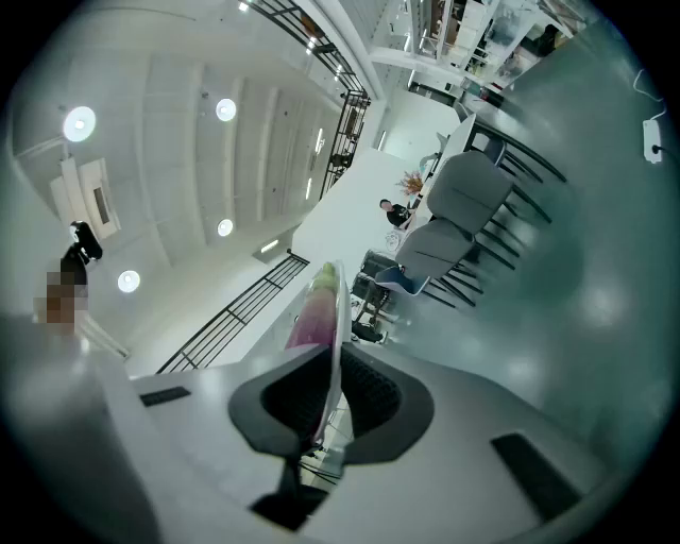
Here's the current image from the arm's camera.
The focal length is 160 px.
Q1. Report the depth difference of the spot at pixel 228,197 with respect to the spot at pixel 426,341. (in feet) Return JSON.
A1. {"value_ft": 11.5}

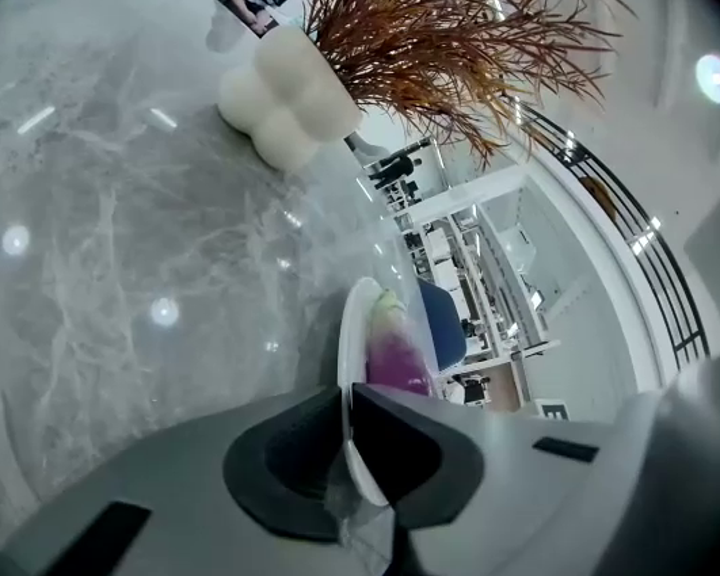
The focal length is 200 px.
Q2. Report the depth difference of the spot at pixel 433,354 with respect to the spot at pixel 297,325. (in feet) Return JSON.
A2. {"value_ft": 1.4}

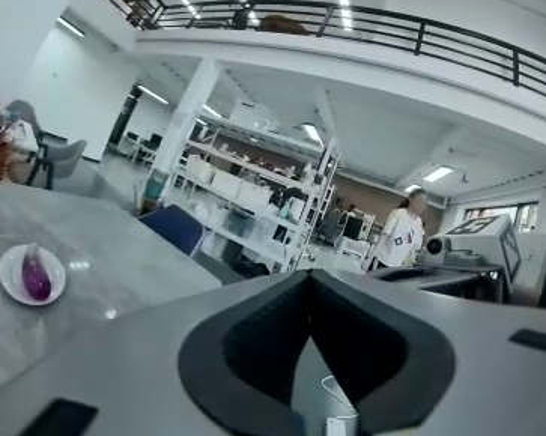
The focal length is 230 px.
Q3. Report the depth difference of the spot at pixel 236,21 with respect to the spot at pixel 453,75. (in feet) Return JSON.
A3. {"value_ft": 4.7}

